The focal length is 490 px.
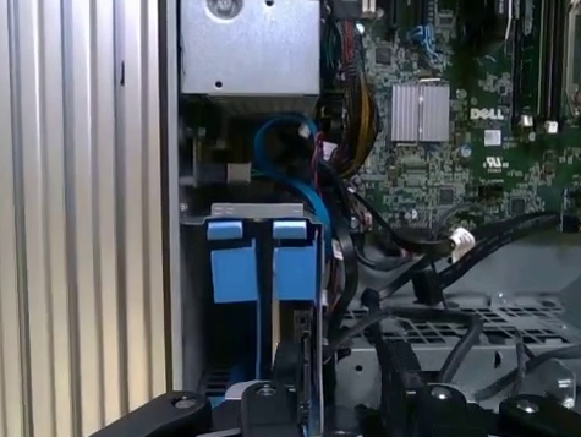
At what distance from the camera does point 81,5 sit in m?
0.372

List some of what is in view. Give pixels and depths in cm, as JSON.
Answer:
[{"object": "disk", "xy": [299, 268], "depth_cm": 23.7}]

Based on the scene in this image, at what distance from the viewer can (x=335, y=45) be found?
291mm

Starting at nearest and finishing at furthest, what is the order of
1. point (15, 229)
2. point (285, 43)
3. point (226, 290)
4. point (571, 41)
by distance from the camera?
point (285, 43), point (226, 290), point (571, 41), point (15, 229)

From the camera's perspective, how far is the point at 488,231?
0.370 m

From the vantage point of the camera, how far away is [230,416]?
112 millimetres

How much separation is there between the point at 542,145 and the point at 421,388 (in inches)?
12.38

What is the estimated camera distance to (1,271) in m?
0.388

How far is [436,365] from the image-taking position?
0.993 ft

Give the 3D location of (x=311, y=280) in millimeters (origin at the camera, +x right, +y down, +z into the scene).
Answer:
(10, 31, 238)

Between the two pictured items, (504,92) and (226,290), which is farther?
(504,92)

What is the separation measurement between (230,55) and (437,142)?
204 millimetres

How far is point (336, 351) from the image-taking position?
0.302 metres

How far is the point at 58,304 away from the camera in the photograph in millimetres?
392

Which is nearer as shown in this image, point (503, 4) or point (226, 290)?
point (226, 290)

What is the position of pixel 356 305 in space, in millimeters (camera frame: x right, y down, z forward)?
(49, 65, 360)

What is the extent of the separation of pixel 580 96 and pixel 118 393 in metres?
0.436

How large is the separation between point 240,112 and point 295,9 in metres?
0.072
